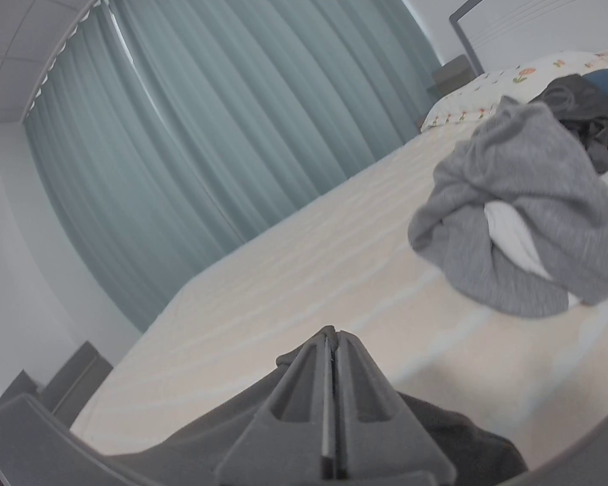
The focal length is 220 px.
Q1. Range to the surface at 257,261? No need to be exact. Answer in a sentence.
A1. The z-distance from the camera to the surface at 257,261 is 68 cm.

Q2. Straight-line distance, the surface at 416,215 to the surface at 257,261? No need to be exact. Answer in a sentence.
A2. The surface at 257,261 lies at a distance from the surface at 416,215 of about 53 cm.

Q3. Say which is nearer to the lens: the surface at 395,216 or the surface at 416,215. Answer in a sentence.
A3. Between the surface at 395,216 and the surface at 416,215, the lens is nearest to the surface at 416,215.

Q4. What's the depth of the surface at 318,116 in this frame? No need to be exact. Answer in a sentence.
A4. From the lens, the surface at 318,116 is about 114 cm away.

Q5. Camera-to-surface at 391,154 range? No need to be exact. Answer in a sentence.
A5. The distance from the camera to the surface at 391,154 is 86 cm.

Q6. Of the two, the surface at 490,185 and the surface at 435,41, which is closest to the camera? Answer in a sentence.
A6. Depth-wise, of the surface at 490,185 and the surface at 435,41, the nearer is the surface at 490,185.

